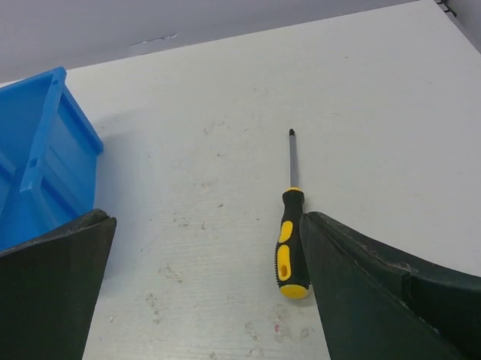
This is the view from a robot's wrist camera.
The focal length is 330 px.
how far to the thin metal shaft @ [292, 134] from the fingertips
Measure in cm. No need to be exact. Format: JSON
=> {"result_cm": 25}
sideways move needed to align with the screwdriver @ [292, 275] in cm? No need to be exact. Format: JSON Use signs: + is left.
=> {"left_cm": -6}
